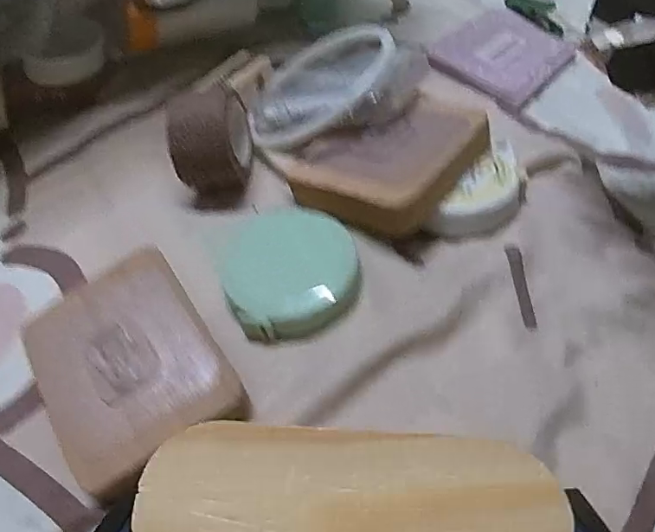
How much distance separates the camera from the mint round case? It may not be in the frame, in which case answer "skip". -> around 0.185 meters
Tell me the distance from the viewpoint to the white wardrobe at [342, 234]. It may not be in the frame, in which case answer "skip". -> skip
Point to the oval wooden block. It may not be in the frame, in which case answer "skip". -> [352, 527]
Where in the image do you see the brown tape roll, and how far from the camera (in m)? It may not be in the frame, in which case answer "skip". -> [209, 142], 0.202 meters
